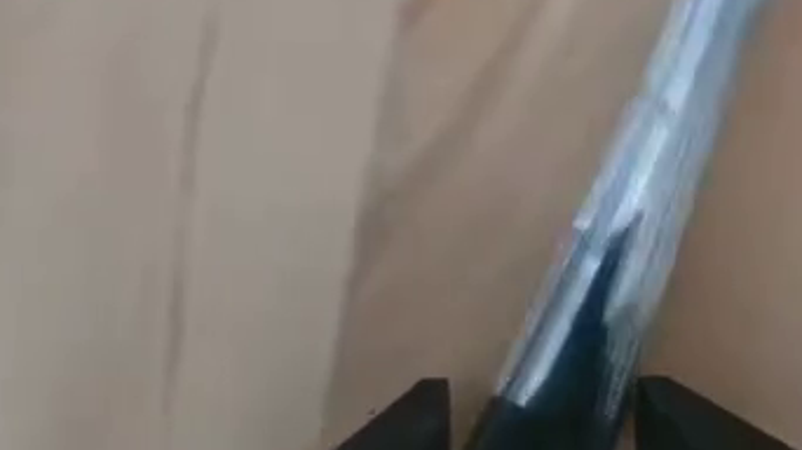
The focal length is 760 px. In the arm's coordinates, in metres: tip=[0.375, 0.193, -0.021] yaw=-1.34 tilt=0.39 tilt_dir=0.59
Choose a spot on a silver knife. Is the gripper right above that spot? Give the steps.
Silver knife: at (610, 298)
Spot straight below the gripper: (555, 408)
Gap right in the image ~ 0.008 m
Gap up in the image ~ 0.016 m
Image right, in the arm's axes = (cos(yaw), sin(yaw)) = (cos(-1.34), sin(-1.34)) = (0.229, -0.973)
Image up, in the arm's axes = (-sin(yaw), cos(yaw)) = (0.973, 0.229)
Move = gap right * image right + gap up * image up = 0.008 * (0.229, -0.973) + 0.016 * (0.973, 0.229) = (0.017, -0.004) m
New position = tip + move = (0.375, 0.193) + (0.017, -0.004) = (0.392, 0.189) m
Length of the move = sqrt(0.017**2 + (-0.004)**2) = 0.017 m
Lined up (within 0.02 m)? 0.017 < 0.02, so yes
